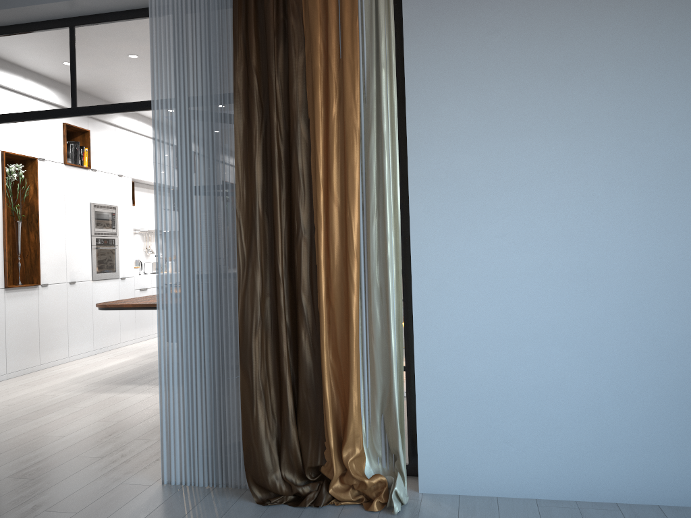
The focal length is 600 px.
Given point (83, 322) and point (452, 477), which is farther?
point (83, 322)

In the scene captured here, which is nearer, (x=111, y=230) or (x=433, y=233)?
(x=433, y=233)

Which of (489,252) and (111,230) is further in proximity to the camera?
(111,230)

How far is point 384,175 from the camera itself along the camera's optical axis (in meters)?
2.91

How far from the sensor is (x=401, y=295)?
9.64 feet

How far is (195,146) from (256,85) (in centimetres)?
49

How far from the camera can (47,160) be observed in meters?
6.95

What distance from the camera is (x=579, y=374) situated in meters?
2.83

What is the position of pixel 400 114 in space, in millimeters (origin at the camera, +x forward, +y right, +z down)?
(3230, 297, -697)

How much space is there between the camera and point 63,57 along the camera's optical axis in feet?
12.1

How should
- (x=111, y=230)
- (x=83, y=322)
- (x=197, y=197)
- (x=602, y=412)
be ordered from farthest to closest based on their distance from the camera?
1. (x=111, y=230)
2. (x=83, y=322)
3. (x=197, y=197)
4. (x=602, y=412)

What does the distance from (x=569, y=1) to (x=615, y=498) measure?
236cm

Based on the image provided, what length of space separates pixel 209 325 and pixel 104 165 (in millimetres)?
5653

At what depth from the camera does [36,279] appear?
672 centimetres

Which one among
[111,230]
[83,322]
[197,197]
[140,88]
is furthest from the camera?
[111,230]

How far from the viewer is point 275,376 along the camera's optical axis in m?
3.00

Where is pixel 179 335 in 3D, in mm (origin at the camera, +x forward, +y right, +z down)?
(3204, -887, 494)

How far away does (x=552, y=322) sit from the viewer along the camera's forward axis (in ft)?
9.39

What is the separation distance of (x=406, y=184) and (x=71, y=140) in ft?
19.8

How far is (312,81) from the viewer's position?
305cm

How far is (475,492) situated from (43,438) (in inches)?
116

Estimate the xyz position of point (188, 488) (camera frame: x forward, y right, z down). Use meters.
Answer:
(3.14, -0.82, 1.29)

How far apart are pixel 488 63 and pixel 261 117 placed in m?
1.16
